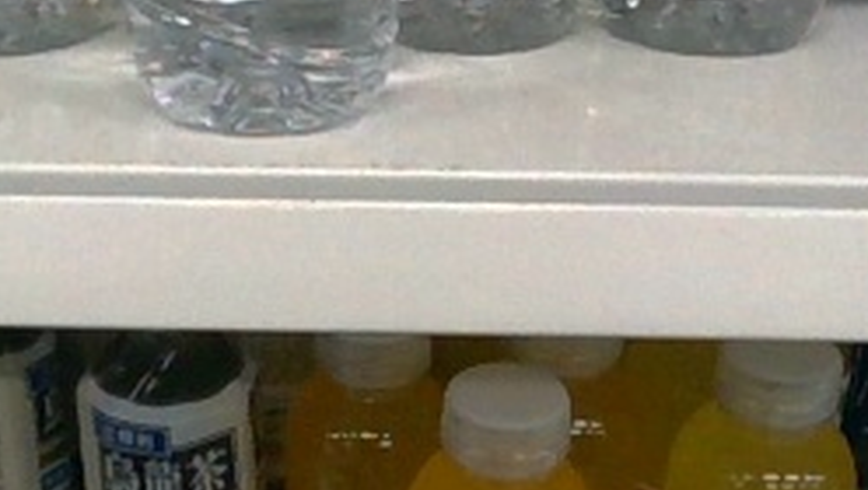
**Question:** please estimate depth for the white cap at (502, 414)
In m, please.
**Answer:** Around 0.431 m

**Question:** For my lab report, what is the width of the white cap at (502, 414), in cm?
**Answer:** Around 3.9 cm

